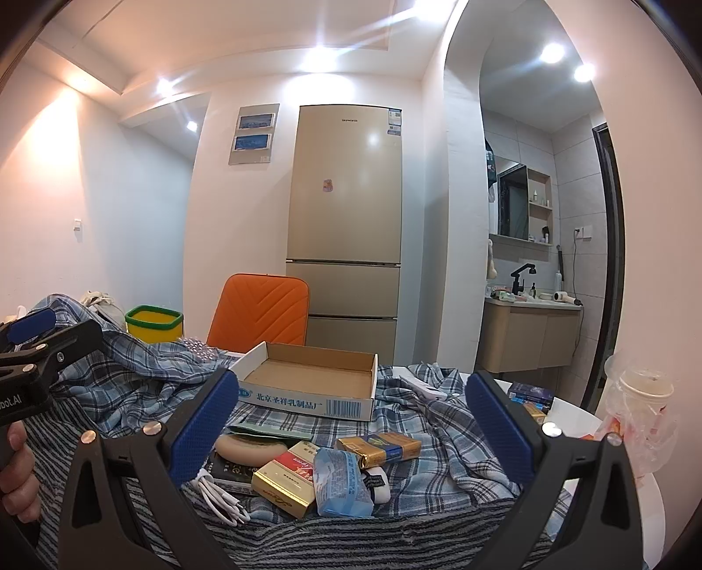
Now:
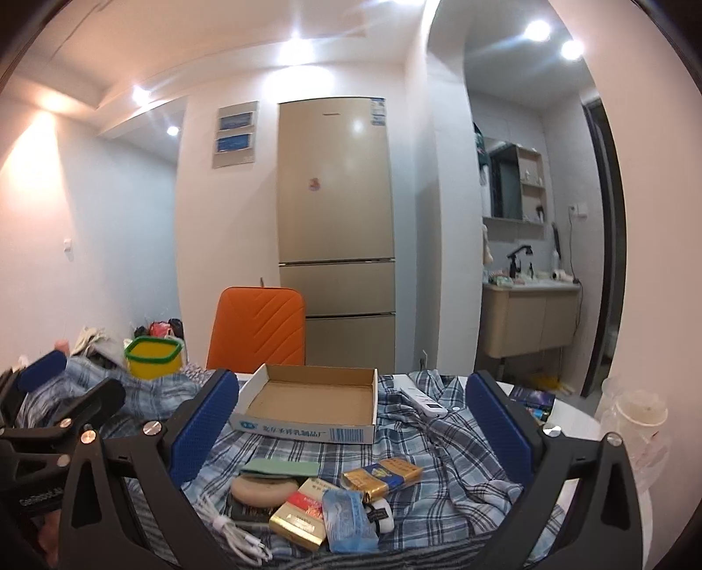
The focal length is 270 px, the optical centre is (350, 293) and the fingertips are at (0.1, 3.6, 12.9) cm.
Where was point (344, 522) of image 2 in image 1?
[336, 482]
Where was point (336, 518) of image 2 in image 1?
[327, 478]
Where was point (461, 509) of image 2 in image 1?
[463, 484]
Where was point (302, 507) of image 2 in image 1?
[290, 467]
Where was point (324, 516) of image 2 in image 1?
[314, 478]
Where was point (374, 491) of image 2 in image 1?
[370, 455]
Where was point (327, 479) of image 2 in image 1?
[320, 446]
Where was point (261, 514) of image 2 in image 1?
[244, 473]
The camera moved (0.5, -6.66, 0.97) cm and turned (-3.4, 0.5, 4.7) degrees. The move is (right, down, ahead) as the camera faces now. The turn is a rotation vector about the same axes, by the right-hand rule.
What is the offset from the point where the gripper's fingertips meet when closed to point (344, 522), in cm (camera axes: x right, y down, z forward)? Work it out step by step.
Same point in image 1: (336, 482)
Lens distortion: too large to triangulate
Estimated depth ≈ 17.9 cm
Right of the camera ≈ -0.5 cm
Down from the camera ≈ 20.9 cm
From the fingertips = (right, down, depth) - fingertips = (-0.5, 20.9, 17.9) - (0.1, 3.6, 12.9) = (-0.6, 17.3, 5.0) cm
Between the fingers? no
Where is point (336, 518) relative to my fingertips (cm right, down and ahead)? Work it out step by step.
Same point in image 1: (327, 478)
Lens distortion: too large to triangulate
Estimated depth ≈ 19.0 cm
Right of the camera ≈ -1.3 cm
Down from the camera ≈ 21.4 cm
From the fingertips = (right, down, depth) - fingertips = (-1.3, 21.4, 19.0) - (0.1, 3.6, 12.9) = (-1.4, 17.8, 6.1) cm
Between the fingers? no
